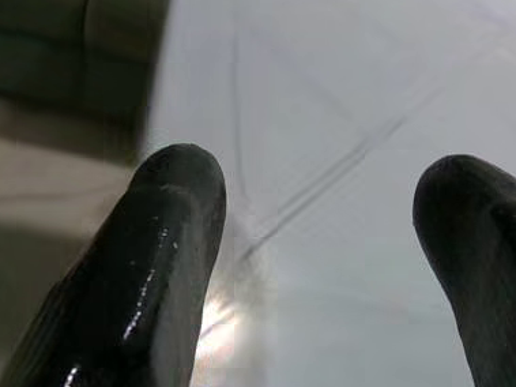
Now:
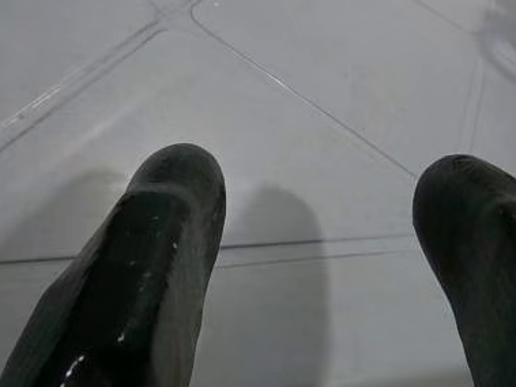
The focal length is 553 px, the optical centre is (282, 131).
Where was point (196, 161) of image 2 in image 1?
on the gripper
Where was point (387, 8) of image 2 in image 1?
out of view
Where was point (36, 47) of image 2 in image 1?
[296, 150]
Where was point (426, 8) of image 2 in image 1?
out of view
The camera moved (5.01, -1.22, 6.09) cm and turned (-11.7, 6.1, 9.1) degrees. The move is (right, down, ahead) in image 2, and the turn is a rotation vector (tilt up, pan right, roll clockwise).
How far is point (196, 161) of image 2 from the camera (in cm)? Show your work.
Same point in image 1: it moves with the camera, so can't triangulate
Estimated depth ≈ 10.2 cm
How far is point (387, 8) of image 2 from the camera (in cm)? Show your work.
Same point in image 1: out of view, so can't triangulate
Estimated depth ≈ 24.6 cm
